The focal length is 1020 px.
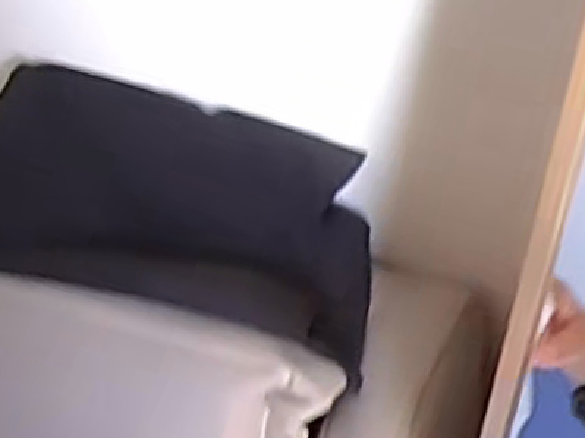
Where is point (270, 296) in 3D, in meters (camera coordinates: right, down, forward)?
(-0.014, 0.047, 0.617)

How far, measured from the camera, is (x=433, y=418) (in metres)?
0.57

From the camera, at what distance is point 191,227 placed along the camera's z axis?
24.97 inches

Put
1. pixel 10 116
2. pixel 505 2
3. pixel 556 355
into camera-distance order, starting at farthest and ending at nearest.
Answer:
pixel 556 355
pixel 10 116
pixel 505 2

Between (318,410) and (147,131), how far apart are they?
8.60 inches

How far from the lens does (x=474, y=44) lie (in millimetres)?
582

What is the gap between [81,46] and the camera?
1.25 m

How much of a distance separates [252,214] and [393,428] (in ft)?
0.51

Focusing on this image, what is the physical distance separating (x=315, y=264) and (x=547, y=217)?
0.23 metres

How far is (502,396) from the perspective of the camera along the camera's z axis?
0.44m

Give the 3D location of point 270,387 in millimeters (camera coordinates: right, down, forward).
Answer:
(-12, 88, 531)

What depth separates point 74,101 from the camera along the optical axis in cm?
63.6

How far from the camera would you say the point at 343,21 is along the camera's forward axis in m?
1.35

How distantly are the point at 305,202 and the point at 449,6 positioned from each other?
138 millimetres

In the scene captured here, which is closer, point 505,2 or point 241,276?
point 505,2

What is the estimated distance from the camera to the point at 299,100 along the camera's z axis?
1.43 meters

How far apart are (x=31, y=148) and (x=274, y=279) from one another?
6.80 inches

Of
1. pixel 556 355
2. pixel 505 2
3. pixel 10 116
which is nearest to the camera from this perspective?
pixel 505 2

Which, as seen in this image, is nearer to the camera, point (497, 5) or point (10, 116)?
point (497, 5)

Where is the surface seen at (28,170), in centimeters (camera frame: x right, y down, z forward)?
(-16.6, -3.0, 62.5)

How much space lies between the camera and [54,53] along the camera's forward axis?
124.0cm

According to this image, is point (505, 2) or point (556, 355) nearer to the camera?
point (505, 2)

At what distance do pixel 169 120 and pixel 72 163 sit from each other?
0.07 metres
